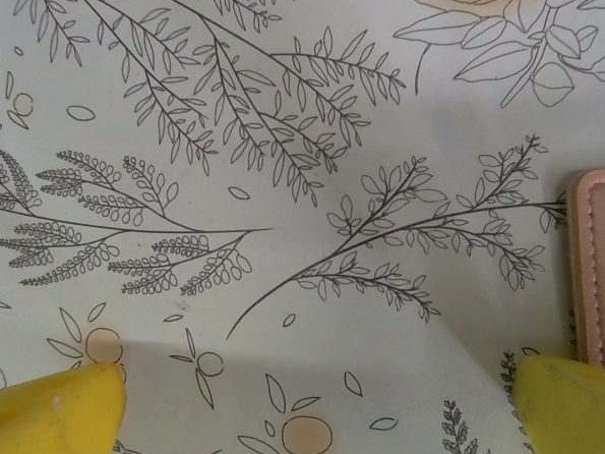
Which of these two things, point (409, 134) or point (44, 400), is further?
point (409, 134)

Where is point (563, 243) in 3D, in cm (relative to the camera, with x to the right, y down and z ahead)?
(6.1, 0.4, 8.9)

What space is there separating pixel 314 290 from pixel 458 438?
0.05 meters

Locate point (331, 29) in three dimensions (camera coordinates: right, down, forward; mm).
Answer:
(7, -48, 96)

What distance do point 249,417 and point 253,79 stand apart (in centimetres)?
8.5

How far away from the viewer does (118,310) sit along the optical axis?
10.5cm

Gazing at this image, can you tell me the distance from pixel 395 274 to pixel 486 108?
44mm

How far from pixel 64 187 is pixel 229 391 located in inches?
2.71

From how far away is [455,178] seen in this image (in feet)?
0.30

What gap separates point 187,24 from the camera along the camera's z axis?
0.330 feet

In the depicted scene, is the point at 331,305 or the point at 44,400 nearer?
the point at 44,400

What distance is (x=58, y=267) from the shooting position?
10.7 centimetres

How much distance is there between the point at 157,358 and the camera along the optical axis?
0.339ft

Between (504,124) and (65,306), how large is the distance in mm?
121

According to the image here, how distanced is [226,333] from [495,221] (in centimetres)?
7.1

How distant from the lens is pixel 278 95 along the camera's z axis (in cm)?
9.8

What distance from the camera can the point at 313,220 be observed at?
9.7 cm

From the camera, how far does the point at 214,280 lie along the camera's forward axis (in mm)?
101

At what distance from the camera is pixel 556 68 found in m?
0.09

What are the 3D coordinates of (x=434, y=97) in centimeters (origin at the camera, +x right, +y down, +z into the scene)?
(3.1, -3.1, 9.3)
